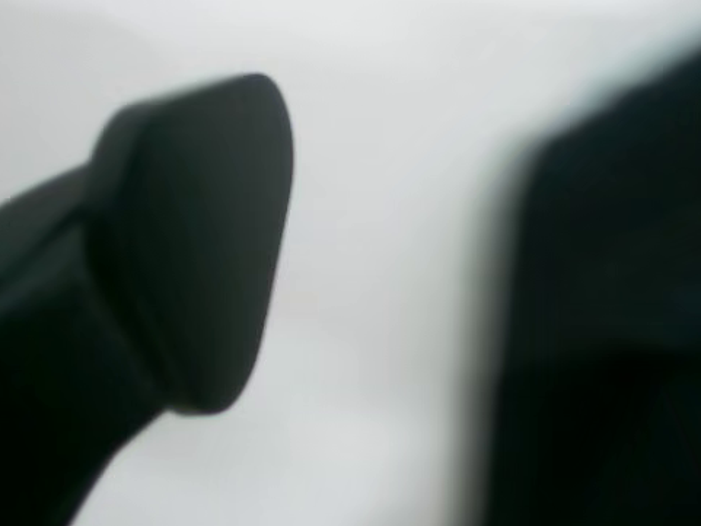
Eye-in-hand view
(1) Is the spot at column 637, row 198 or is the spot at column 70, row 13 the farther one from the camera?
(A) the spot at column 637, row 198
(B) the spot at column 70, row 13
Solution: B
(2) The spot at column 436, row 69 is how far from the camera?
(A) 107mm
(B) 241mm
(C) 161mm
(D) 361mm
Solution: C
(3) What is the direct line distance between the spot at column 478, row 421 and the spot at column 287, row 385?
(A) 11mm
(B) 82mm
(C) 22mm
(D) 42mm
Solution: D
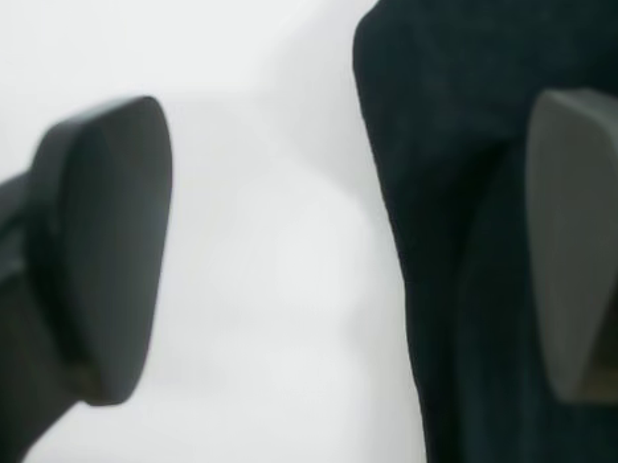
(4) Is the spot at column 453, row 33 or is the spot at column 339, row 69 the farther one from the camera?
(A) the spot at column 339, row 69
(B) the spot at column 453, row 33
Solution: A
(5) The spot at column 479, row 171 is how far from the camera?
(A) 176mm
(B) 813mm
(C) 1747mm
(D) 378mm
Solution: A
(6) What is the direct line distance between the spot at column 339, row 69 and the spot at column 159, row 453?
(A) 220mm
(B) 99mm
(C) 67mm
(D) 148mm
Solution: D
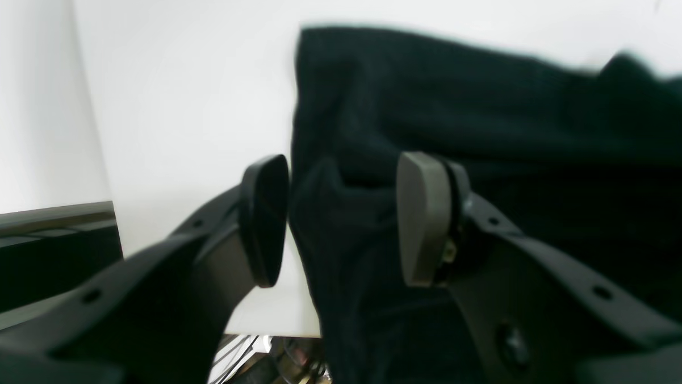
(7) Is the spot at column 586, row 33 or is the spot at column 302, row 19 the farther one from the camera?
(A) the spot at column 586, row 33
(B) the spot at column 302, row 19
Solution: B
(8) The spot at column 292, row 24 is how far from the camera?
(A) 405mm
(B) 240mm
Solution: B
(9) What is the direct line distance between the spot at column 292, row 24 and the spot at column 302, row 19?
(A) 9mm
(B) 20mm
Solution: A
